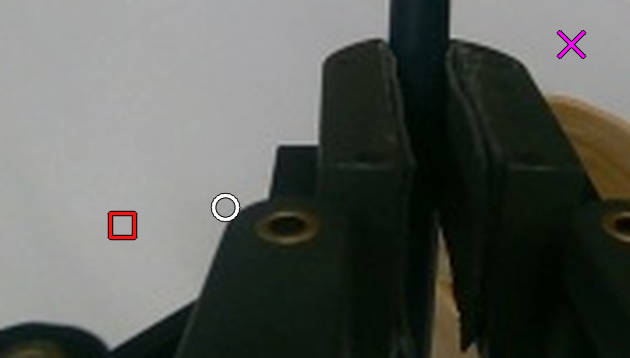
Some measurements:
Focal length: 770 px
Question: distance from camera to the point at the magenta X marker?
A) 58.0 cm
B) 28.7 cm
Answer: B)

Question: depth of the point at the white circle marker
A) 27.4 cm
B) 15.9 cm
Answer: A)

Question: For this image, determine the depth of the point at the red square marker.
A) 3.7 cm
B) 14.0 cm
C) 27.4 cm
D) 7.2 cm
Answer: C)

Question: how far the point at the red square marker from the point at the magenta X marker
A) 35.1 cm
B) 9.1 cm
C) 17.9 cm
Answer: C)

